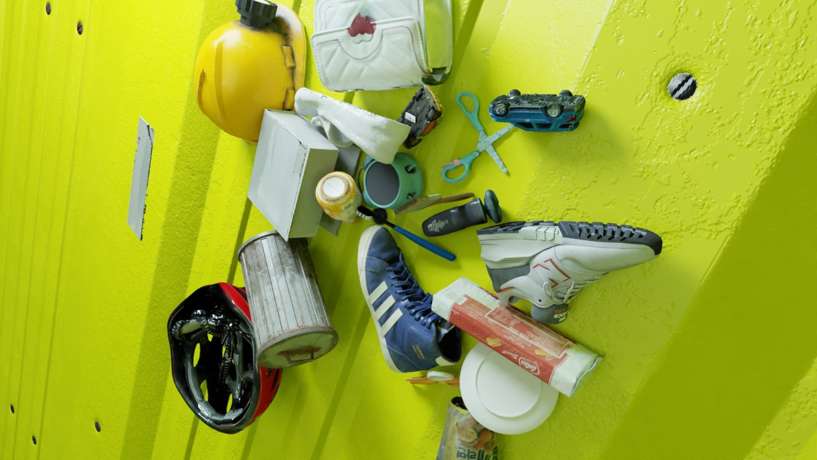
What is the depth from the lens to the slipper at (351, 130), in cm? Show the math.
Edges: (294, 103), (403, 143)
True size across the line of sight: about 17.5 cm
Size in pixels = sqrt((403 - 294)^2 + (143 - 103)^2) = 116 px
Focal length: about 590 px
Distance from the camera = focal length * true size / size in pixels = 590 * 17.5 / 116 = 89.0 cm
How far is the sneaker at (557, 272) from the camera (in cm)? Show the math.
Edges: (481, 251), (661, 251)
True size across the line of sight: about 22.6 cm
Size in pixels = 661 - 481 = 180 px
Distance from the camera = focal length * true size / size in pixels = 590 * 22.6 / 180 = 74.1 cm
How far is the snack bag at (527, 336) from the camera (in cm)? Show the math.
Edges: (444, 288), (584, 377)
True size across the line of sight: about 22.1 cm
Size in pixels = sqrt((584 - 444)^2 + (377 - 288)^2) = 166 px
Distance from the camera = focal length * true size / size in pixels = 590 * 22.1 / 166 = 78.5 cm
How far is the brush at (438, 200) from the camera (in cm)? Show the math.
Edges: (393, 211), (471, 192)
True size across the line of sight: about 10.7 cm
Size in pixels = sqrt((471 - 393)^2 + (211 - 192)^2) = 80 px
Distance from the camera = focal length * true size / size in pixels = 590 * 10.7 / 80 = 78.9 cm
